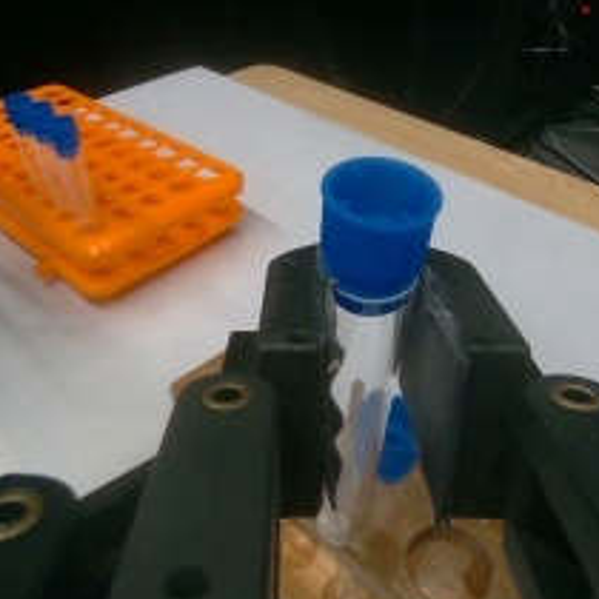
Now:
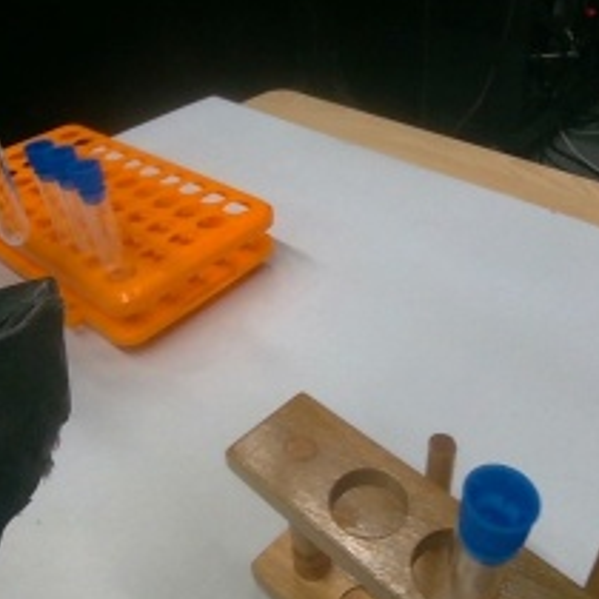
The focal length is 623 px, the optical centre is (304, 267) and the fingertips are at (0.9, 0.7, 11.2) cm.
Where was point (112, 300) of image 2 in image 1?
[81, 253]
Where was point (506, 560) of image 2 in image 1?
[398, 480]
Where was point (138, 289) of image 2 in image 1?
[106, 244]
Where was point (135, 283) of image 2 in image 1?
[104, 238]
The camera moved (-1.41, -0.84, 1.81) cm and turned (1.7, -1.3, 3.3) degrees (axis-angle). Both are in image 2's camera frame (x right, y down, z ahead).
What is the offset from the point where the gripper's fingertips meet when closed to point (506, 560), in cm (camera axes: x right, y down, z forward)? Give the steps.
Match in image 1: (398, 480)
Lens distortion: small
Without the rotation = (398, 480) rotated by (-1.7, 1.3, -3.3) degrees = (426, 495)
Shift in x = 426 - 506 = -80 px
Pixels from centre = 426 - 304 = 122 px
Depth = (focal length × move right - pixels from centre × move ahead) / shift = (623 × (-1.41) - 122 × 1.81) / (-80) = (-878.43 - 220.82) / (-80) = -1099.25 / (-80) = 13.7 cm
Right of the camera = (x - centre x) × depth / focal length = (506 - 304) × 13.7 / 623 = 4.4 cm
Down from the camera = (y - centre y) × depth / focal length = (560 - 267) × 13.7 / 623 = 6.4 cm
Offset = (right, down, depth) - fingertips = (4.4, 6.4, 13.7) - (0.9, 0.7, 11.2) = (3.5, 5.7, 2.5) cm
Between the fingers? no
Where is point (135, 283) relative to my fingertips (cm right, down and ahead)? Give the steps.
Match in image 1: (104, 238)
Lens distortion: small
Without the rotation = (104, 238) rotated by (-1.7, 1.3, -3.3) degrees = (119, 268)
Shift in x = 119 - 135 = -16 px
Pixels from centre = 119 - 304 = -185 px
Depth = (focal length × move right - pixels from centre × move ahead) / shift = (623 × (-1.41) - (-185) × 1.81) / (-16) = (-878.43 - (-334.85)) / (-16) = -543.58 / (-16) = 34.0 cm
Right of the camera = (x - centre x) × depth / focal length = (135 - 304) × 34.0 / 623 = -9.2 cm
Down from the camera = (y - centre y) × depth / focal length = (283 - 267) × 34.0 / 623 = 0.9 cm
Offset = (right, down, depth) - fingertips = (-9.2, 0.9, 34.0) - (0.9, 0.7, 11.2) = (-10.1, 0.2, 22.8) cm
Between the fingers? no
